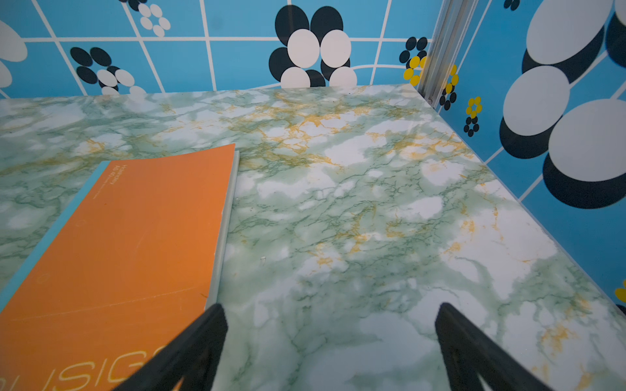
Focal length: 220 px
Estimate the true distance between the orange notebook at x=136, y=243 and the spot at pixel x=106, y=268. Roughly is fine.

About 24mm apart.

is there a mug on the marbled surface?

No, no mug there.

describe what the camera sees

A flat orange item like a book or notebook lies on a green and white marble-patterned surface, with blue flower-patterned walls behind and two dark gripper fingers at the bottom edge.

Is the spot at pixel x=245, y=194 further away from the camera than the spot at pixel x=192, y=253?

Yes.

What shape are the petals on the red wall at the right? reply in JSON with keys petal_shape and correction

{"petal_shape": "rounded ovals", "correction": "the wall is blue, not red"}

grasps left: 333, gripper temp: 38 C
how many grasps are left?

333 grasps

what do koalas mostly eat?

Koalas mostly eat eucalyptus leaves.

